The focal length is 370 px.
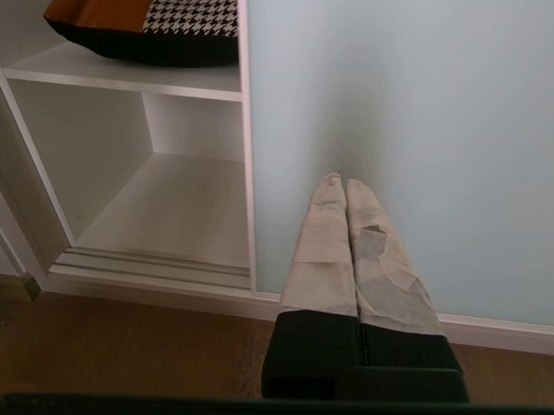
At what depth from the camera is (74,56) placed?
2.660ft

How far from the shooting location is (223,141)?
1.326 m

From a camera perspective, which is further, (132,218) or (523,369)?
(132,218)

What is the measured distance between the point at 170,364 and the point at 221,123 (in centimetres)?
76.9

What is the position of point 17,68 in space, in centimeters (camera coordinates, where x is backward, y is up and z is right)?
(-76.3, 27.2, -50.4)

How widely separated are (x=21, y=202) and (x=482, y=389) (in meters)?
1.136

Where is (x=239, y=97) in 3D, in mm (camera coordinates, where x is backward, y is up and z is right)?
(-667, 194, -64)

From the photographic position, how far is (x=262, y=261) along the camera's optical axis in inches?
33.57

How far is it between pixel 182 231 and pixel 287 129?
57.5 centimetres

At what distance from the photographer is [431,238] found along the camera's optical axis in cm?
72.9

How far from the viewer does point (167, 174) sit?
1305 mm

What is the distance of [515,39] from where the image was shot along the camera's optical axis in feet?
1.599

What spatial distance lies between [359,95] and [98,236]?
2.774 ft

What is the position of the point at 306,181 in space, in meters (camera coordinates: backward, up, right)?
(-0.693, 0.048, 0.057)

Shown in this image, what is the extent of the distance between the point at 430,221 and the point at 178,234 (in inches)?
27.26

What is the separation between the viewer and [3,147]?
0.818 meters

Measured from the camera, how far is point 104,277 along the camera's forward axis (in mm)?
972

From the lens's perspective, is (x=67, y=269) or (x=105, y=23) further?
(x=67, y=269)

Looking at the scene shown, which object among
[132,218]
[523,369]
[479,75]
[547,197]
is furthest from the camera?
[132,218]

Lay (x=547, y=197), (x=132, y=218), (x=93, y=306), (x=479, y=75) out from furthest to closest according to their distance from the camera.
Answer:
1. (x=132, y=218)
2. (x=93, y=306)
3. (x=547, y=197)
4. (x=479, y=75)

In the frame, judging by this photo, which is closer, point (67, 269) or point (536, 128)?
point (536, 128)

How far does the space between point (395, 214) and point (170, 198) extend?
0.759 m

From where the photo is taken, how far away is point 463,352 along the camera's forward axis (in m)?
0.877
